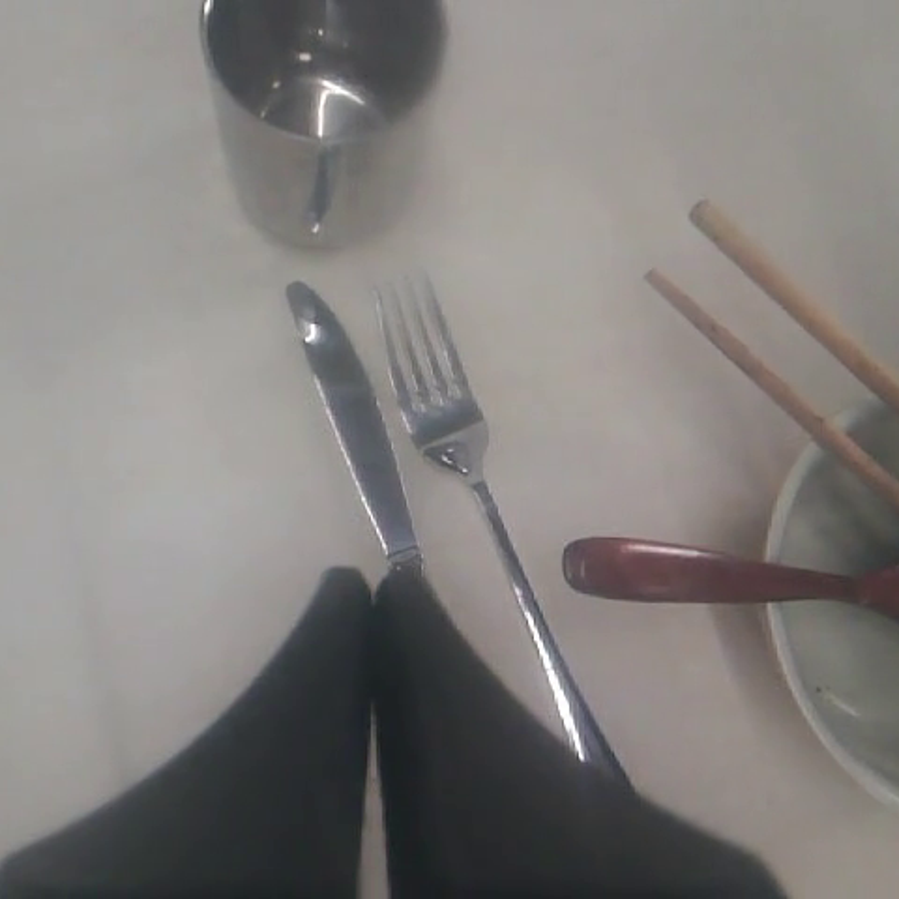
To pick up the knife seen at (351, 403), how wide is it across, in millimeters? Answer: 16 mm
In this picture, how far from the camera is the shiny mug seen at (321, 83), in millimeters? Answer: 319 mm
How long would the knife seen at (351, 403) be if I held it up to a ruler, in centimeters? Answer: 10.6 cm
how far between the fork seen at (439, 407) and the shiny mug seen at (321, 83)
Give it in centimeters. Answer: 11.9 cm
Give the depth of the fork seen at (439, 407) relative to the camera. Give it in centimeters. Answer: 32.0 cm
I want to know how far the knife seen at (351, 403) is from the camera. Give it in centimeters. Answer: 31.8 cm
